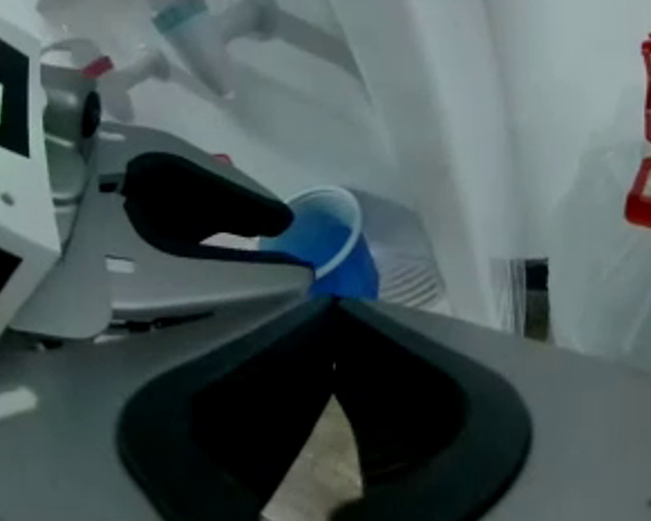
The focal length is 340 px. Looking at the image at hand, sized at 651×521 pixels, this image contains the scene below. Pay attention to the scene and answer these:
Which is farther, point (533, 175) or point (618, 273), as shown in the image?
point (533, 175)

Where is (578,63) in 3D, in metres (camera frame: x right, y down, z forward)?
(0.273, -0.186, 0.262)

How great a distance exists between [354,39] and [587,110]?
1.171ft

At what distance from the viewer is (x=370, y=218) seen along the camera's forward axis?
0.776ft

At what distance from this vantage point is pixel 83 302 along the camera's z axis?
88 millimetres

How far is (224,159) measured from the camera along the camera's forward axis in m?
0.258

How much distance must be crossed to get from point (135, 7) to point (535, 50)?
1.233 feet

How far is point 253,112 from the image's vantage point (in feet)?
0.657

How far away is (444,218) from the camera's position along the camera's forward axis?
0.172m

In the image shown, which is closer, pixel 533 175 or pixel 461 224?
pixel 461 224

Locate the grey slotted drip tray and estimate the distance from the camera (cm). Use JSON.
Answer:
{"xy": [403, 251], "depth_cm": 25.3}

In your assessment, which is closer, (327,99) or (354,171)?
(327,99)

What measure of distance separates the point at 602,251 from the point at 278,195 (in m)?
0.276

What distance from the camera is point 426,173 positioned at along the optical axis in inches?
5.90

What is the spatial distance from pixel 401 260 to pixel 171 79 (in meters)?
0.218

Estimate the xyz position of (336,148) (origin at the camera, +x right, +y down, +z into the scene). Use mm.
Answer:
(7, -66, 196)

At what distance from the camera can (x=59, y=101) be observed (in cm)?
8.3

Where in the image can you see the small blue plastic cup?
(332, 233)

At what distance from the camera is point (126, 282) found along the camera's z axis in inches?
3.92
